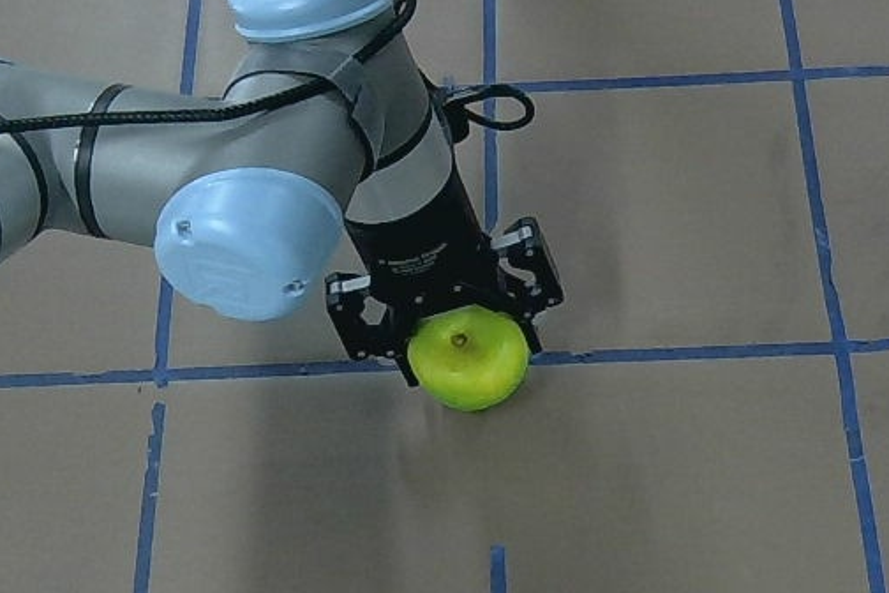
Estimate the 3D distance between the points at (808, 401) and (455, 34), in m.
0.41
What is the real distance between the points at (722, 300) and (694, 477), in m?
0.14
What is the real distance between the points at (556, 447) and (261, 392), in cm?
21.4
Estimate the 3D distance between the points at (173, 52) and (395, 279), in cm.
41.0
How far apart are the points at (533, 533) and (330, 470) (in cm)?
14.9
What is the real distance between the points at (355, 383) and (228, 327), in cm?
10.8
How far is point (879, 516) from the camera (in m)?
0.83
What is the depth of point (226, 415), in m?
0.88
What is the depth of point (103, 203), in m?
0.57
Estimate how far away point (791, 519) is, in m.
0.83
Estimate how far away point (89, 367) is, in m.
0.90
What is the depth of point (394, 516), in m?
0.84
